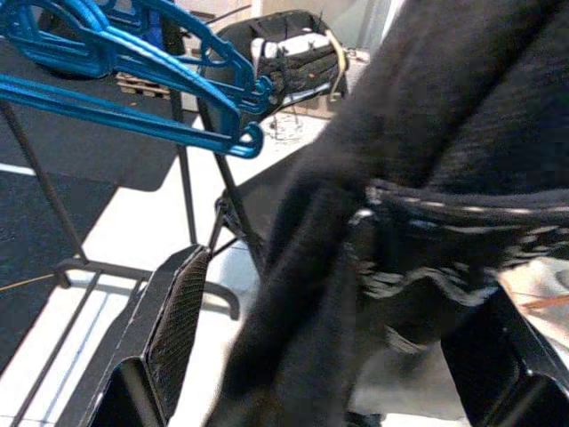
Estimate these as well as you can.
Q: How far is the cloth near 374,230 located from pixel 508,354? Roughly is fine. Reply in plain English.
A: I get 0.03m.
Q: Need depth of the cloth near 374,230 from the camera. Roughly is fine. Reply in plain English.
A: It's roughly 0.07m from the lens.
Q: Along the viewing direction, how far away is pixel 315,387? Roughly is fine. Reply in plain English.
A: That's 0.07m.
Q: Report the point-to-point distance between pixel 97,378 and pixel 331,175. Roughly is fine. Reply in plain English.
A: Around 0.06m.
Q: From this vantage point, how far off is pixel 97,378? Roughly is fine. Reply in plain English.
A: It's roughly 0.06m from the lens.
